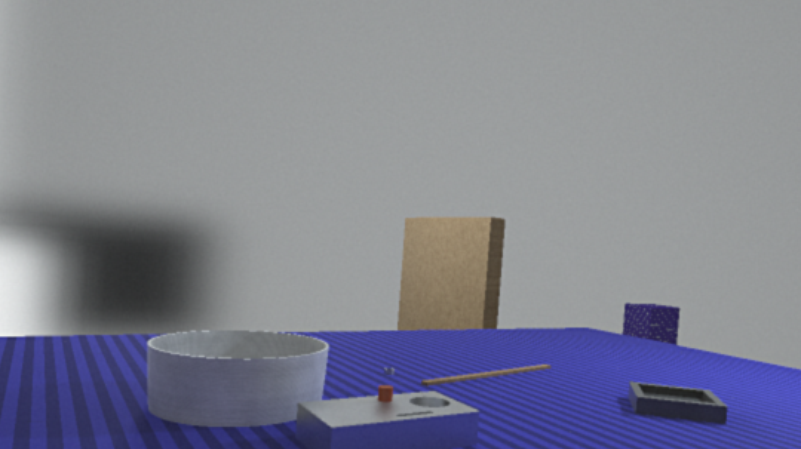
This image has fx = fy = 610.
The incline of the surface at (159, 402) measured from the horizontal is 86 degrees.
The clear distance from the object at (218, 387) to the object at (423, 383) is 11.5 cm.
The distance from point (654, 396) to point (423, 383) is 22.4 cm.
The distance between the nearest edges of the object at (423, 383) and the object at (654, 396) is 13.0 cm.
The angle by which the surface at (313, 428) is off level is 90 degrees.
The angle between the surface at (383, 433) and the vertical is 0 degrees.
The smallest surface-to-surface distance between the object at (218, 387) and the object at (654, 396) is 27.3 cm.
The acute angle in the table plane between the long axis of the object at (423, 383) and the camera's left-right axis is 39 degrees.
